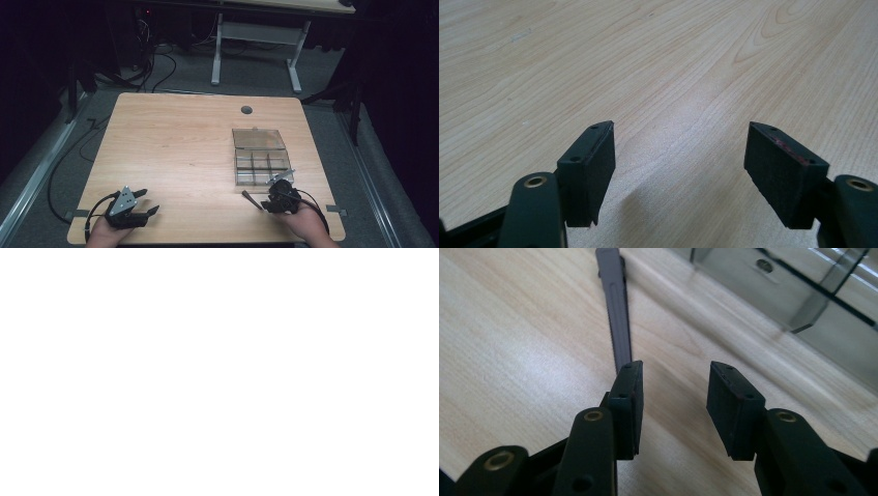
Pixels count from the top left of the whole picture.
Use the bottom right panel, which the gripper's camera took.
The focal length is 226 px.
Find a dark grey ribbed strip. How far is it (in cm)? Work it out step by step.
Position in the image: (616, 305)
Edges: (606, 311), (628, 308)
Apparent span = √((628 - 606)² + (311 - 308)²) = 22 px
True span ≈ 1.1 cm
Depth = focal length × true span / apparent span = 226 × 1.1 / 22 = 11.3 cm
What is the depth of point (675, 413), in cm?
11.6
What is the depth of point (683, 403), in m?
0.117
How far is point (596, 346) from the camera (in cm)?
12.1
